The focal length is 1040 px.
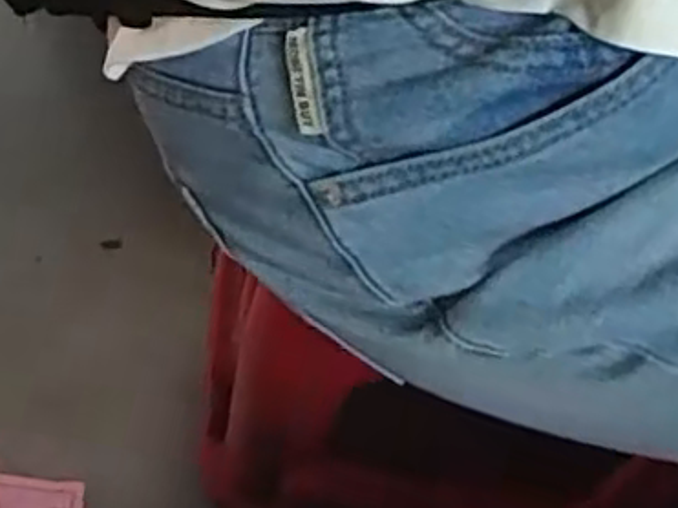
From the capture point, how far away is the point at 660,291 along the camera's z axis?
1.070ft

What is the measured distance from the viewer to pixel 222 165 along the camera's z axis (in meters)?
0.344

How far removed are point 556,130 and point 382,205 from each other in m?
0.058

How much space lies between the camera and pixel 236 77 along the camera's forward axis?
0.322 meters

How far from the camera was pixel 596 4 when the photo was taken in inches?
11.28

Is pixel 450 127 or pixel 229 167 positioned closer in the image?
pixel 450 127

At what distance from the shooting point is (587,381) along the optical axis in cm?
36.4

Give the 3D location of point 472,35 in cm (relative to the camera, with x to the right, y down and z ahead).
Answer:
(3.7, -6.2, 30.0)

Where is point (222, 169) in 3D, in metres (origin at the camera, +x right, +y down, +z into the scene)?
(-0.039, -0.028, 0.345)

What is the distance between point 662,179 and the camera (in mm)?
325

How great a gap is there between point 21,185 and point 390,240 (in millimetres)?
797

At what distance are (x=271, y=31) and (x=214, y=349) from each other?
495mm

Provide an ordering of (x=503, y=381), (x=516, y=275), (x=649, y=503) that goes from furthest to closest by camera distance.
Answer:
1. (x=649, y=503)
2. (x=503, y=381)
3. (x=516, y=275)

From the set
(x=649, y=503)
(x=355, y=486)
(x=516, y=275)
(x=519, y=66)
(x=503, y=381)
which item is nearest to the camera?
(x=519, y=66)

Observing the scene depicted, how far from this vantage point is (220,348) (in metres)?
0.784

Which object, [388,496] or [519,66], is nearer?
[519,66]

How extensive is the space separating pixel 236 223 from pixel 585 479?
477mm

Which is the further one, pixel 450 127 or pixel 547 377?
pixel 547 377

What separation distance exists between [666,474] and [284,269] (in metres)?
0.447

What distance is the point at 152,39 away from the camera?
337 mm

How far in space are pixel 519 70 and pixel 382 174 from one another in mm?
54

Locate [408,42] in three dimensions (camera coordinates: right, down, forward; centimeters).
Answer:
(2.0, -6.1, 30.4)

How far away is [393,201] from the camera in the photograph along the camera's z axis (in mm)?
328
